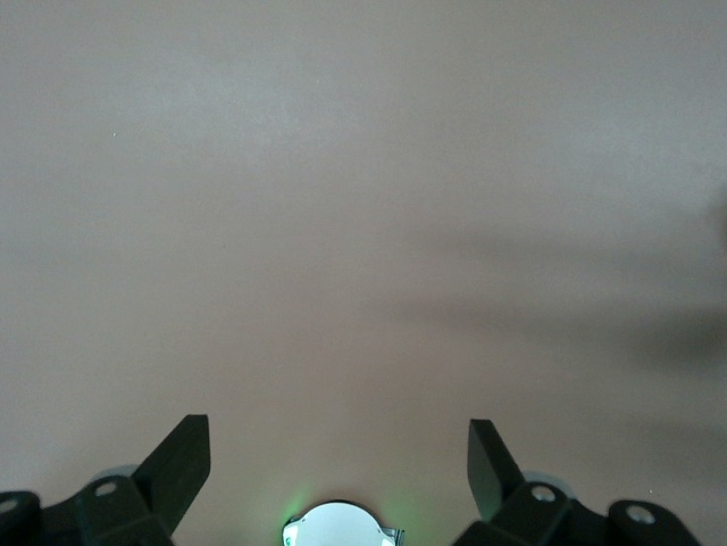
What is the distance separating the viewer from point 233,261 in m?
0.633

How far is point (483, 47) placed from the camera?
551 millimetres

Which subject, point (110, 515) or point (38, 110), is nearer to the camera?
point (110, 515)

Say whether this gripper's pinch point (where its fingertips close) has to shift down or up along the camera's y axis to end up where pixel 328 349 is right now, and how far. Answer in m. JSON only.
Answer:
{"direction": "down", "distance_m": 0.045}

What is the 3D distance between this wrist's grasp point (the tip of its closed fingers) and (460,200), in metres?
0.484

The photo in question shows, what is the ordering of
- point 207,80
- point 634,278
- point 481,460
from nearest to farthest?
point 481,460 → point 207,80 → point 634,278

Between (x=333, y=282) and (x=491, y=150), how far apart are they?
0.280 m

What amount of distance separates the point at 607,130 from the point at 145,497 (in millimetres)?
636

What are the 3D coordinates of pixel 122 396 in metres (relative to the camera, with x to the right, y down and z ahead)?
(-0.389, 0.188, 0.693)

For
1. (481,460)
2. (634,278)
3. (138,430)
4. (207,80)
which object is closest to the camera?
(481,460)

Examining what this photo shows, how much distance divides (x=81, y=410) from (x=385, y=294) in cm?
52.7

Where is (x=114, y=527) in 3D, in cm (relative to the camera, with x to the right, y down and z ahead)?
(-5.4, 5.3, 9.3)

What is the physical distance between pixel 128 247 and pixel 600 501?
826mm

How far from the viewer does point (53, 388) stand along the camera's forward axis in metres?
0.695

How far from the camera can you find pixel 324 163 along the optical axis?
0.594m

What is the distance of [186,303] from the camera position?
65.1 cm

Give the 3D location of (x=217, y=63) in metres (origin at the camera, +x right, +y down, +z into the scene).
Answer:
(-0.195, -0.279, 0.569)

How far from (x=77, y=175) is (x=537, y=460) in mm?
803

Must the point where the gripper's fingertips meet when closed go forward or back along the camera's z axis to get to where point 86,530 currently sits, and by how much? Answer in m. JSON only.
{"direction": "back", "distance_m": 0.070}

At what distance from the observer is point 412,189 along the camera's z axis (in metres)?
0.597

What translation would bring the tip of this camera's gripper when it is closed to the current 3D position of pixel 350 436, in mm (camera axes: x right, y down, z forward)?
(-16, 187, 528)

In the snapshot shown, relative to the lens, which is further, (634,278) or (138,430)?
(138,430)

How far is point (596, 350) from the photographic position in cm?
64.0

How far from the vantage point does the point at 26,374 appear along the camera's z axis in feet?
2.265

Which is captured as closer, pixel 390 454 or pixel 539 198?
pixel 539 198

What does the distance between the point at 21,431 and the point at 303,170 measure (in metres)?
0.636

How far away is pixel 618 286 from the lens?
0.616 metres
